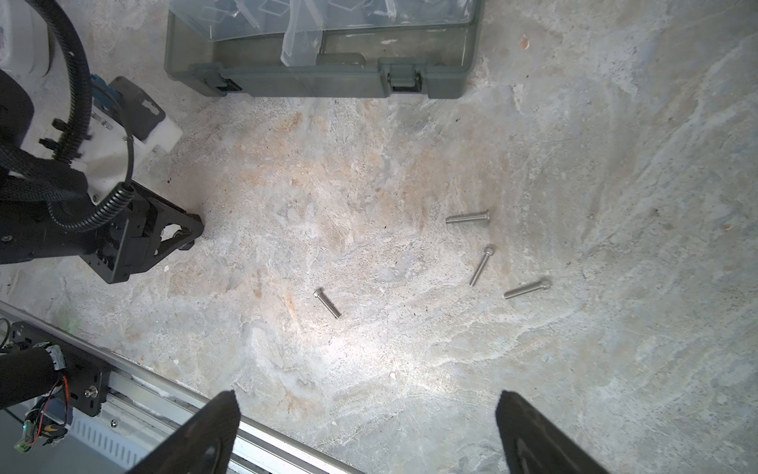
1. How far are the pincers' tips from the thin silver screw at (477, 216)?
0.187m
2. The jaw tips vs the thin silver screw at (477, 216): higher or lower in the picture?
lower
